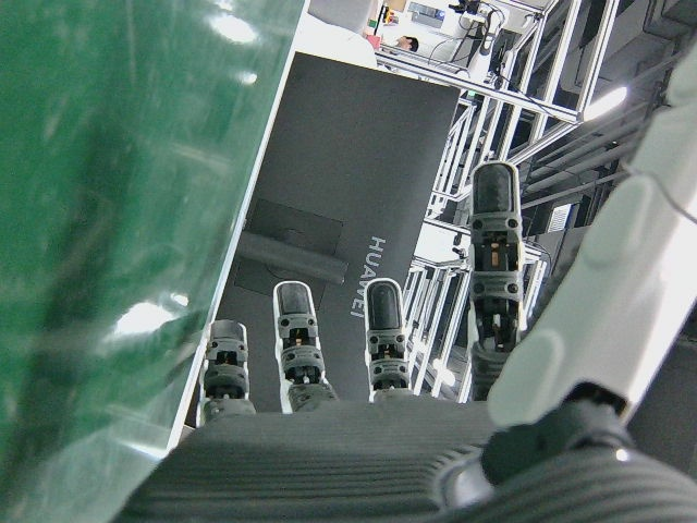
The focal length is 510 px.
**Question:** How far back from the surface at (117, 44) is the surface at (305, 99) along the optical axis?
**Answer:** The surface at (305, 99) is 59.5 cm farther back.

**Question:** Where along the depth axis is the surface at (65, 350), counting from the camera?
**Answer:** Depth: 10.8 cm.

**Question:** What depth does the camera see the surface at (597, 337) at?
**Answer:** 7.3 cm.

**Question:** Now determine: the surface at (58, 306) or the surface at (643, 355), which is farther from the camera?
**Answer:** The surface at (58, 306) sits farther back.

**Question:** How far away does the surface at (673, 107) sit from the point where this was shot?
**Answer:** Roughly 7.7 cm.

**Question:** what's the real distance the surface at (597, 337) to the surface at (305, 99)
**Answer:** Roughly 66.1 cm.

